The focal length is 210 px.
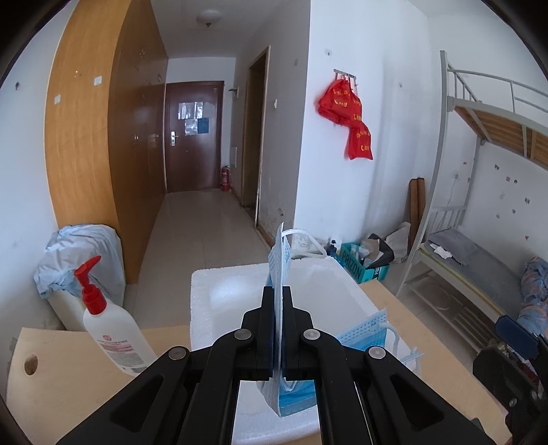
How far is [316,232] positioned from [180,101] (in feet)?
10.240

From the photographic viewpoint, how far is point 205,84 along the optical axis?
270.1 centimetres

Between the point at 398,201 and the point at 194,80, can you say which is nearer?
the point at 398,201

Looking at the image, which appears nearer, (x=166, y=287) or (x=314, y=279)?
(x=314, y=279)

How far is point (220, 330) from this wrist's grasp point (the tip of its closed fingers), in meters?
0.067

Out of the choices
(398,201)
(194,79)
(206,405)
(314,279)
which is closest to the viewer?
(206,405)

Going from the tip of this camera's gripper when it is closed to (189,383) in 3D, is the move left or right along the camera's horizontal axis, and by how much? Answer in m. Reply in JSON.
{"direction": "left", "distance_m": 0.030}

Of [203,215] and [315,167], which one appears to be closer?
[315,167]

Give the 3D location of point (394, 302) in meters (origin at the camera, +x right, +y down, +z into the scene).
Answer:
(0.264, 0.143, 0.400)

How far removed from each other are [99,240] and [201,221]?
1517 millimetres

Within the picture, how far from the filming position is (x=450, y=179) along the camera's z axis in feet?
4.912

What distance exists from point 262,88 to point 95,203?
2.104 meters

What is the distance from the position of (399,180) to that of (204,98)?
125.70 inches

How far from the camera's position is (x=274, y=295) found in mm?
97

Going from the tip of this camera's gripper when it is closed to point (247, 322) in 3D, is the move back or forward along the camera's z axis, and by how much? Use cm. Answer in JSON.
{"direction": "back", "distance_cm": 4.4}

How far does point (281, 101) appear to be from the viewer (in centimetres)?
140.5

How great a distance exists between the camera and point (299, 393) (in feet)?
0.299

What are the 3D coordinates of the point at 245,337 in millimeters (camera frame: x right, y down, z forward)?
(-12, 38, 75)

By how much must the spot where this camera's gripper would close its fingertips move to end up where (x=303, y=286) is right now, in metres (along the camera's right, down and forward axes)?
(0.034, 0.023, 0.117)

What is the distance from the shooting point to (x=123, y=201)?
1.233 m

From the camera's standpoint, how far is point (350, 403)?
4.3cm

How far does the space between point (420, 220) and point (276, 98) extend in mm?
1911

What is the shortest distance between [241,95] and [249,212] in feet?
5.550

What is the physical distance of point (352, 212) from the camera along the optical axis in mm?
1676

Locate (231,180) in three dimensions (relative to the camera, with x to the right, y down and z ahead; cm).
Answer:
(-73.8, -97.3, 342.6)

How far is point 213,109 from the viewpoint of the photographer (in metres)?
2.982

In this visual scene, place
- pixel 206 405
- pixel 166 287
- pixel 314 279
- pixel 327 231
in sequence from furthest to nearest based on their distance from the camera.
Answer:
pixel 327 231 → pixel 166 287 → pixel 314 279 → pixel 206 405
